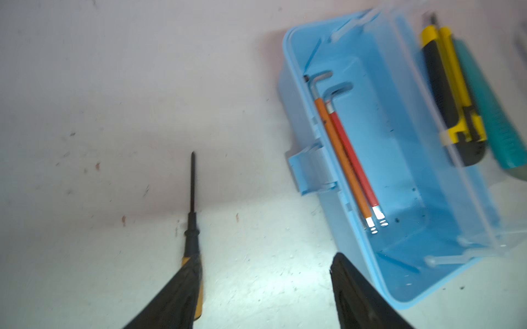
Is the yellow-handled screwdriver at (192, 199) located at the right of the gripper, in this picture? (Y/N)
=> N
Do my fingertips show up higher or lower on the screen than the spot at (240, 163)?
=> lower
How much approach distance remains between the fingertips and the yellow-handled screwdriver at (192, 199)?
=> ~11.0 centimeters
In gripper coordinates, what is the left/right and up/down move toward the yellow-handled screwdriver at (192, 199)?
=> left: 8.1 centimeters and down: 4.3 centimeters
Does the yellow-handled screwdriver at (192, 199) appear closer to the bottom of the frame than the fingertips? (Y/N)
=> N
